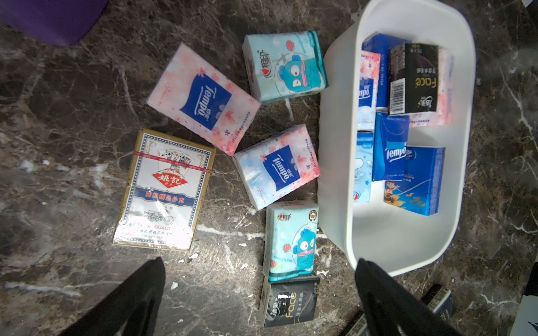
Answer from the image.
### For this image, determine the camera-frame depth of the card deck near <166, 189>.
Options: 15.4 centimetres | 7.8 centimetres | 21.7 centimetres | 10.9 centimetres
15.4 centimetres

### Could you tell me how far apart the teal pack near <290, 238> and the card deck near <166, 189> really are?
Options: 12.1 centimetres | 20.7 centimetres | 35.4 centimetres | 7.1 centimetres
12.1 centimetres

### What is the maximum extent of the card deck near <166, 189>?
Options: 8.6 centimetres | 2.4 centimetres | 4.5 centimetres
8.6 centimetres

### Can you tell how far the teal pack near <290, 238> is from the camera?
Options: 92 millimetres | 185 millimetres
185 millimetres

